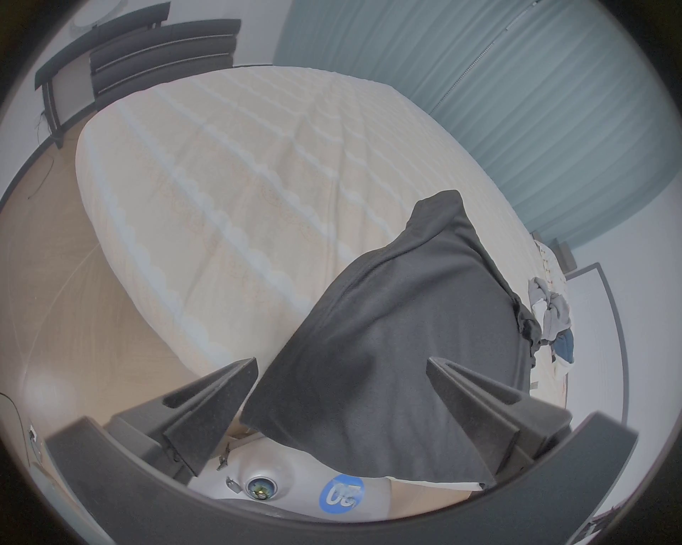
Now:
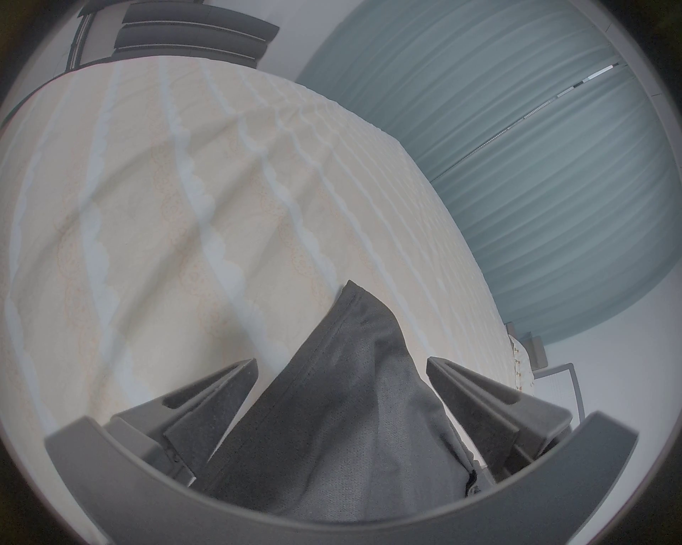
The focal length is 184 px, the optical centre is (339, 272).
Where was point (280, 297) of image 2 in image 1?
[378, 170]
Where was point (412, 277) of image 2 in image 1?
[430, 171]
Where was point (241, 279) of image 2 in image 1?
[364, 163]
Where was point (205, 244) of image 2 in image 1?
[347, 153]
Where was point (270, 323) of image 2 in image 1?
[380, 177]
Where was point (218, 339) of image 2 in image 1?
[367, 179]
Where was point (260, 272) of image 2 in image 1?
[368, 162]
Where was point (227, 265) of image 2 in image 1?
[358, 159]
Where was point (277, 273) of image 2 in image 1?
[374, 162]
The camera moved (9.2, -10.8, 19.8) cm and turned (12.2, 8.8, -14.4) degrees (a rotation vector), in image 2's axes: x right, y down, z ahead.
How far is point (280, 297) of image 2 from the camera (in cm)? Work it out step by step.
Match in image 1: (378, 170)
Lens distortion: too large to triangulate
Depth by eye ≈ 12.0 cm
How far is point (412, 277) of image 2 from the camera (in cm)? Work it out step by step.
Match in image 1: (430, 171)
Lens distortion: too large to triangulate
Depth by eye ≈ 25.3 cm
